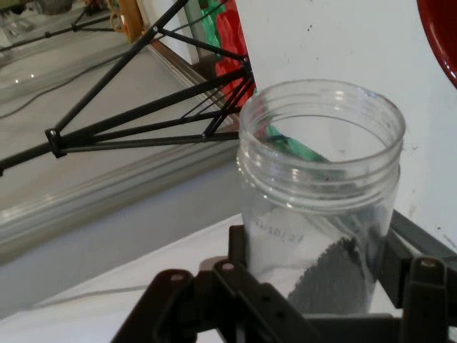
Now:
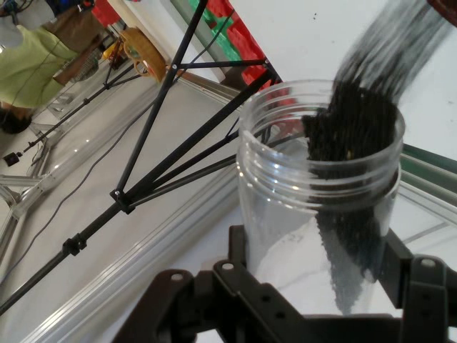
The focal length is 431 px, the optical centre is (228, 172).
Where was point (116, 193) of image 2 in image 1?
[52, 132]
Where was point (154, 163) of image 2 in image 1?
[98, 121]
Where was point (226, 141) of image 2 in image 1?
[181, 122]
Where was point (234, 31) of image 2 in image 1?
[224, 19]
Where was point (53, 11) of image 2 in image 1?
out of view
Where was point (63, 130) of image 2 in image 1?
[12, 56]
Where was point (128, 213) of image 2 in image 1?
[57, 157]
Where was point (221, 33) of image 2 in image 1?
[209, 16]
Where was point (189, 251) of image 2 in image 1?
[106, 216]
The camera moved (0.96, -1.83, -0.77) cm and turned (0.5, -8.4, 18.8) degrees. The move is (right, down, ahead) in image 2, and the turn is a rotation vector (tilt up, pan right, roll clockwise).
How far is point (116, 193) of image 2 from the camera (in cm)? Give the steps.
In image 1: (52, 132)
Lens distortion: small
With the camera's turn undone = (52, 132) rotated by (-0.5, 8.4, -18.8) degrees = (118, 184)
Shift in y = 184 - 193 = -9 px, too small to triangulate
Depth by eye: about 91.2 cm
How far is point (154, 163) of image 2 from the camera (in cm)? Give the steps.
In image 1: (98, 121)
Lens distortion: small
With the camera's turn undone = (98, 121) rotated by (-0.5, 8.4, -18.8) degrees = (155, 159)
Shift in y = 159 - 163 = -4 px, too small to triangulate
Depth by eye: about 187.5 cm
